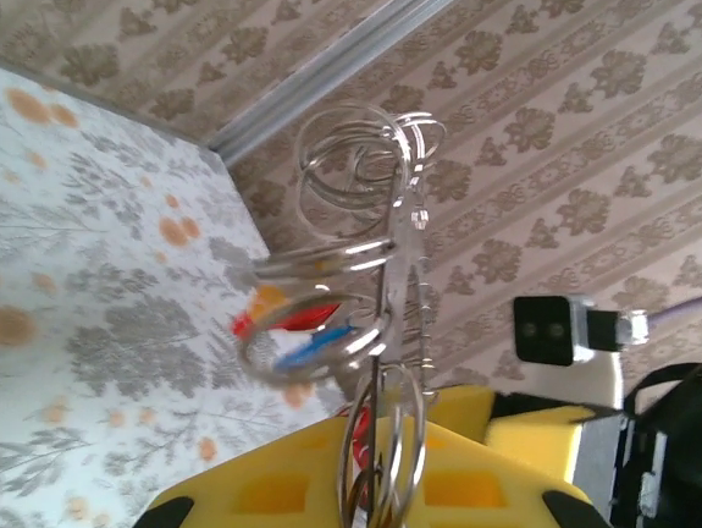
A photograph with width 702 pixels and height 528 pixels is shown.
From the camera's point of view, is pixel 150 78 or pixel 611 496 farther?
pixel 150 78

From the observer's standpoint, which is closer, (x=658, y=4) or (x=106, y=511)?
(x=106, y=511)

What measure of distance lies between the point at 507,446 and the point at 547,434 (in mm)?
17

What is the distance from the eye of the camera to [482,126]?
0.707 metres

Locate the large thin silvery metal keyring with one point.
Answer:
(393, 259)

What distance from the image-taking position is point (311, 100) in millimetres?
791

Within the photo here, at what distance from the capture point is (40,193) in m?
0.412

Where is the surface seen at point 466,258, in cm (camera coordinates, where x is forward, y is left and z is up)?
(71.0, -17.4, 0.8)

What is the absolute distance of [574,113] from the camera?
667 mm

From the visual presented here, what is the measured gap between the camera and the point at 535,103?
2.243 ft

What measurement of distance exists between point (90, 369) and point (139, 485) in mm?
94

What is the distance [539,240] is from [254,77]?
1.602 feet

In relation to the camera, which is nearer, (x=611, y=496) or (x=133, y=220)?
(x=611, y=496)

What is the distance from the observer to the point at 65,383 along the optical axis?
339 mm

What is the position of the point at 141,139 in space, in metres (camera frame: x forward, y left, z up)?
(0.602, 0.265, 0.156)

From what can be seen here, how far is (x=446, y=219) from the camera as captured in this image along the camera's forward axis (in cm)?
72.1

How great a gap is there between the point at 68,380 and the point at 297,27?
0.547m

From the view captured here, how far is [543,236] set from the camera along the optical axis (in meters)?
0.677
